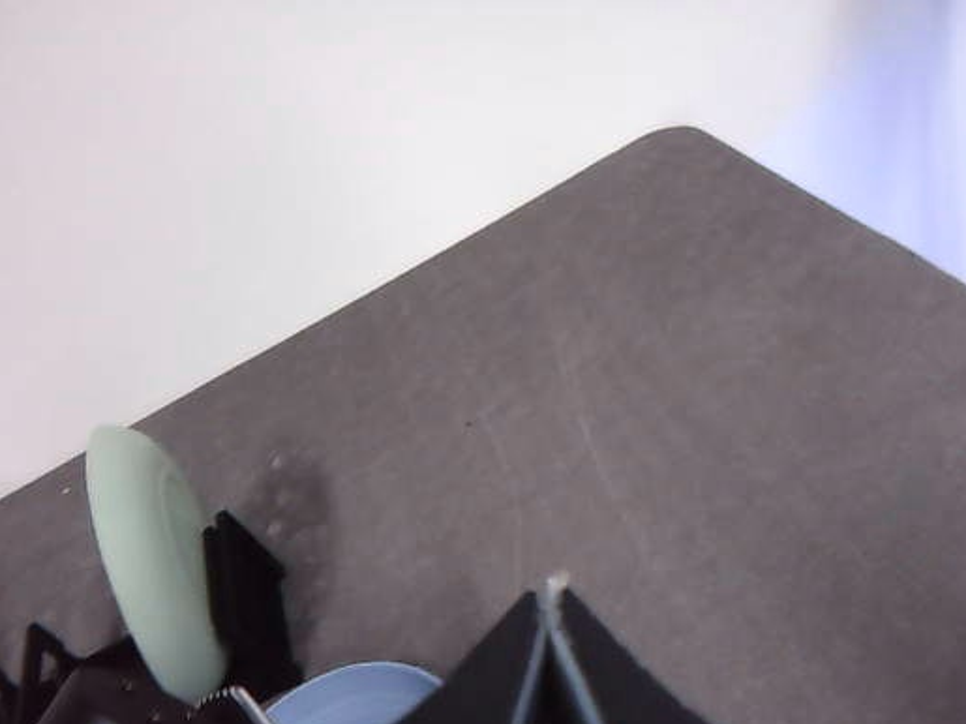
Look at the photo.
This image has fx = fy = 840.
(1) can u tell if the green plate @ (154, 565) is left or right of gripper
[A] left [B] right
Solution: A
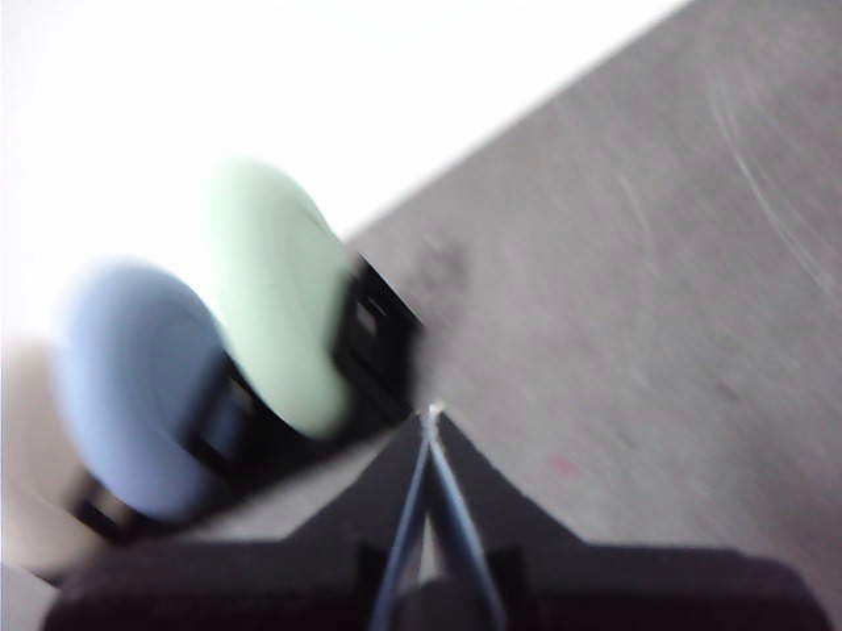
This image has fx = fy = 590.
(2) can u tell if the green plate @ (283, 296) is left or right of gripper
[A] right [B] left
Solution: B
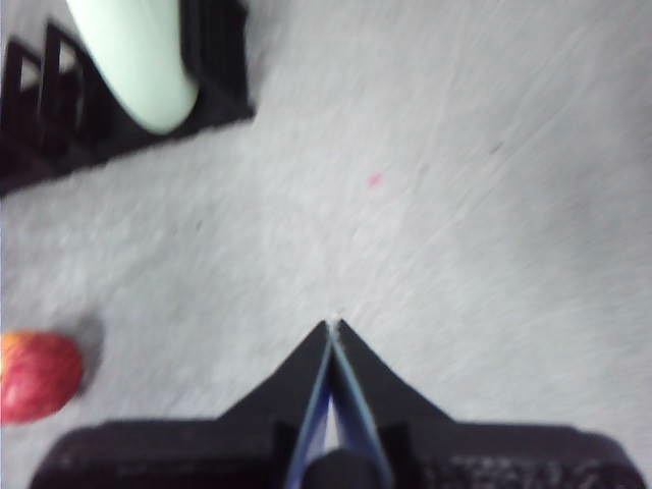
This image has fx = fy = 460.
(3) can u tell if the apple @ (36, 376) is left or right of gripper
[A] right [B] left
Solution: B
